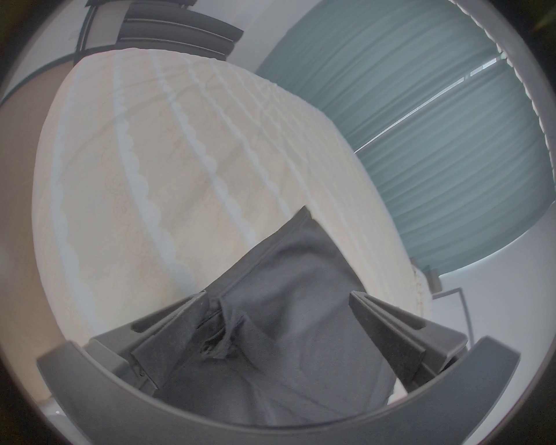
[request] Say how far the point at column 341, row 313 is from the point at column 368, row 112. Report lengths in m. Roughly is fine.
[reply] Straight line: 1.67 meters.
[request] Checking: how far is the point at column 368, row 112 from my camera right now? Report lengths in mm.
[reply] Somewhere near 1090 millimeters.
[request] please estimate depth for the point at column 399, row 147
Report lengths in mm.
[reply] Maybe 1063 millimeters.
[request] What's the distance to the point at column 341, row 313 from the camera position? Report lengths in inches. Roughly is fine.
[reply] Close to 8 inches.
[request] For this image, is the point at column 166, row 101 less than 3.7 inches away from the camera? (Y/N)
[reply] N
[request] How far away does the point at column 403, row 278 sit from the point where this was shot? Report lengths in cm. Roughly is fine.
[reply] It's roughly 64 centimeters from the lens.
